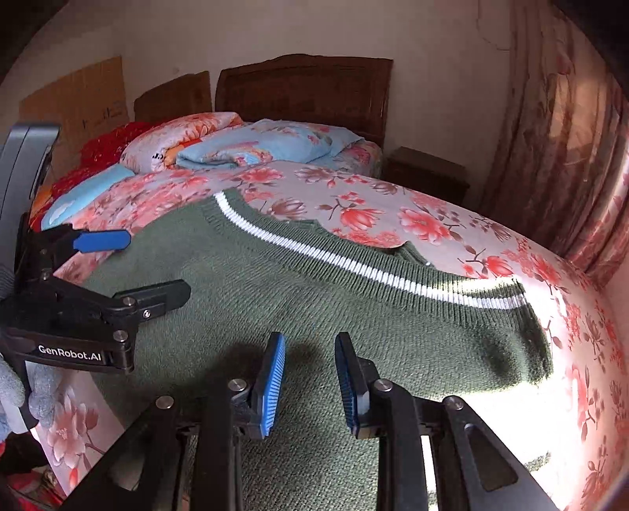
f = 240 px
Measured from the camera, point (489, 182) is 1049mm away.
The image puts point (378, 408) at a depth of 71mm.
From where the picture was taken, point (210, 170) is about 490mm away.
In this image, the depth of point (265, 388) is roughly 76mm.
